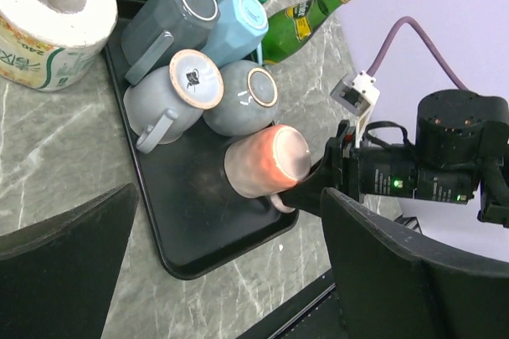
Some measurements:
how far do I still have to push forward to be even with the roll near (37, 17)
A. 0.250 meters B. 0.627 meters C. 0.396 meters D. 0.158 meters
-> D
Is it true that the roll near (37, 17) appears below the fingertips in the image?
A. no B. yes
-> A
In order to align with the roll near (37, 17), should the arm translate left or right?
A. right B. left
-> B
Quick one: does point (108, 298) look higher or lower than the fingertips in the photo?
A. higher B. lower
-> B
